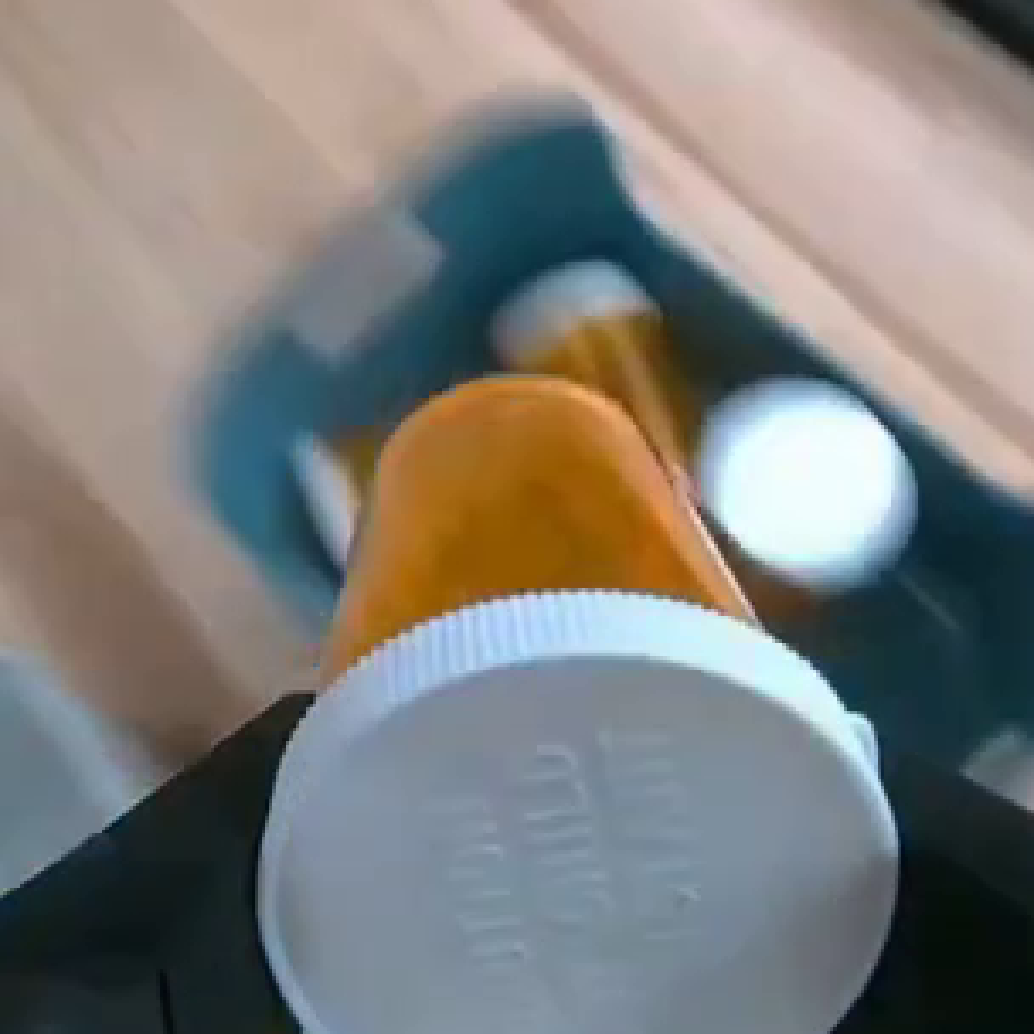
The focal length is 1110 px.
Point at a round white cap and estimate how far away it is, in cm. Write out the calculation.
Position in the image: (583, 294)
Edge pixels: (495, 341), (629, 275)
Apparent size = √((629 - 495)² + (341 - 275)²) = 149 px
Physical size ≈ 4.3 cm
Depth = focal length × physical size / apparent size = 1110 × 4.3 / 149 = 32.0 cm
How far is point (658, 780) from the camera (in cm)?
7.2
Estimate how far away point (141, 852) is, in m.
0.072
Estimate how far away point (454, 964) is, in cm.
7.7
